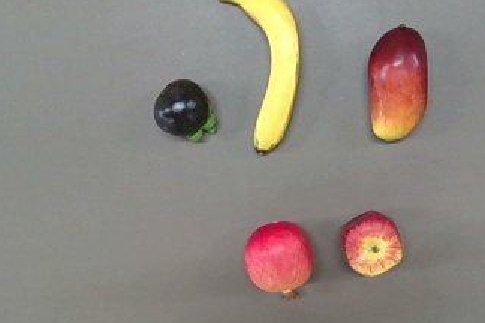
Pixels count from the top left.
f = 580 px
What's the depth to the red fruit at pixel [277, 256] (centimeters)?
61.9 cm or so.
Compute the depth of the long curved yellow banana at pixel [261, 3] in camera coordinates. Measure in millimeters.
About 634 mm from the camera.
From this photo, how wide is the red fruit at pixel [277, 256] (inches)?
I'd put it at 2.8 in.
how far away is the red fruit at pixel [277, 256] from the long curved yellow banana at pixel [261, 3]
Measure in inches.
They're about 10.8 in apart.
